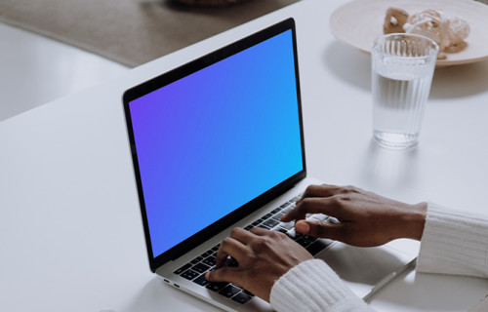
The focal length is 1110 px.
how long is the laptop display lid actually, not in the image 0.32 meters.
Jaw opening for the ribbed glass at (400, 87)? 0.07 meters.
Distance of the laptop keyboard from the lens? 1.28 meters.
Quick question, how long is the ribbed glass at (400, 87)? 0.15 meters.
